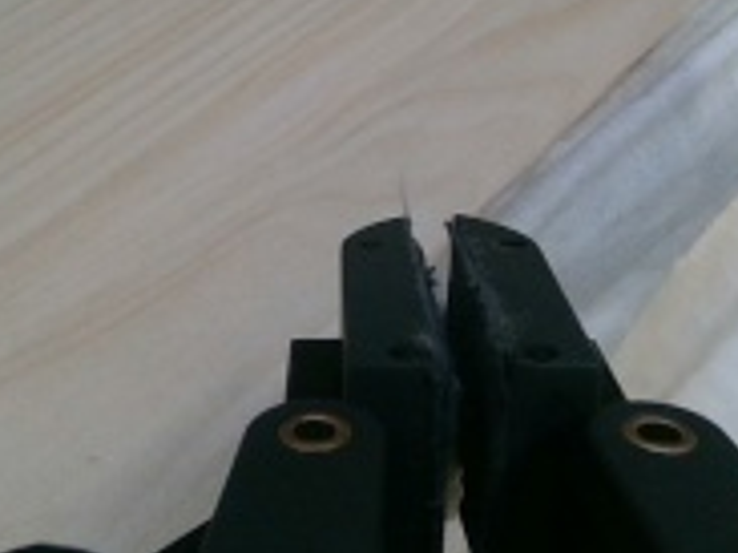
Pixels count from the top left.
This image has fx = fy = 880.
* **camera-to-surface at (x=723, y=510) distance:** 6.5 cm
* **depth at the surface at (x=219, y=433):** 15.8 cm
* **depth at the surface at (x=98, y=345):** 16.8 cm
